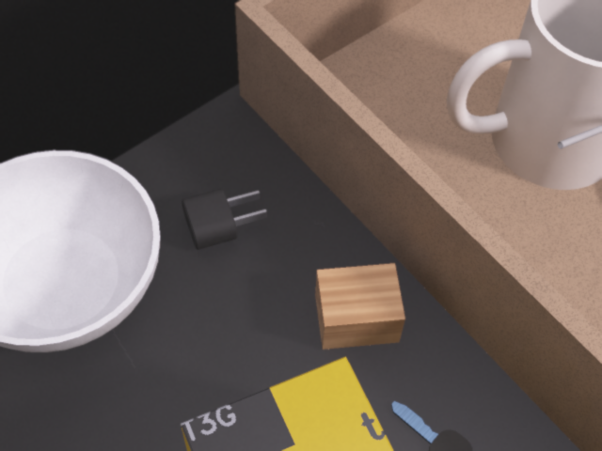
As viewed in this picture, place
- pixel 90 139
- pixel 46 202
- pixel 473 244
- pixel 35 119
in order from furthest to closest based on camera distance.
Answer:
pixel 90 139 → pixel 35 119 → pixel 46 202 → pixel 473 244

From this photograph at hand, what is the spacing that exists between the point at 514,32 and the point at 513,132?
104 mm

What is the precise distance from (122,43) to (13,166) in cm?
38.0

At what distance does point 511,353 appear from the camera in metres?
0.458

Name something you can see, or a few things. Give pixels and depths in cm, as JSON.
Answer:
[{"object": "bowl", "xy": [71, 249], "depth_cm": 50.1}, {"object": "block", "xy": [359, 305], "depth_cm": 46.2}]

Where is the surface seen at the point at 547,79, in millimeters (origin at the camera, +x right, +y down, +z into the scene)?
(121, -72, 467)

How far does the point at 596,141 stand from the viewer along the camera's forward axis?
492 mm

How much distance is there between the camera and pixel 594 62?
44.5 cm

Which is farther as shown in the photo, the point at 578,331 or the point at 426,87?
the point at 426,87

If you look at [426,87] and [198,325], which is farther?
[426,87]

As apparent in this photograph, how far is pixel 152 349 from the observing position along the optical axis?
477 mm

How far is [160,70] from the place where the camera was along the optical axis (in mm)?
905

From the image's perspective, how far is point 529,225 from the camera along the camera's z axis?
516 mm

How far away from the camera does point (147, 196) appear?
1.562 ft

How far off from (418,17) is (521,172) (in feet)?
0.428

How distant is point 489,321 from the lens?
0.459 metres

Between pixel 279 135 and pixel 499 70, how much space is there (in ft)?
0.462

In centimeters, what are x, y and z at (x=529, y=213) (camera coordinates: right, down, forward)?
(12.5, -0.6, 52.1)
